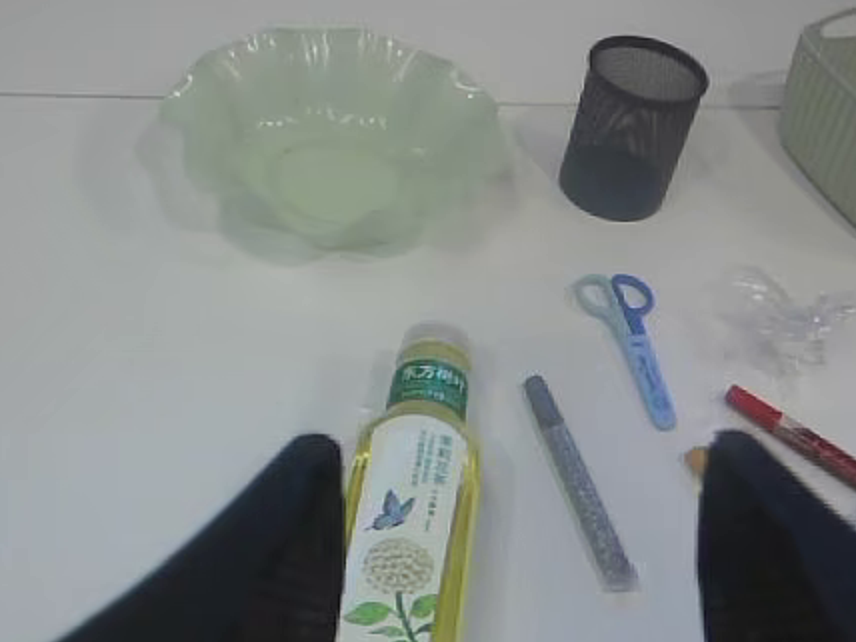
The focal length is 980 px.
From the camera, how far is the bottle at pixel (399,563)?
Somewhere near 40.4 cm.

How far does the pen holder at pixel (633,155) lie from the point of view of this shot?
Its depth is about 66.3 cm.

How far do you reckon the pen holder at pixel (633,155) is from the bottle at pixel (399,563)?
~34.6 cm

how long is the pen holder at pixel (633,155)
Looks like 13.0 cm.

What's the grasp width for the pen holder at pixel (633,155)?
7.6 cm or so.

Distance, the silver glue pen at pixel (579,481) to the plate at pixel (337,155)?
My estimate is 29.9 cm.

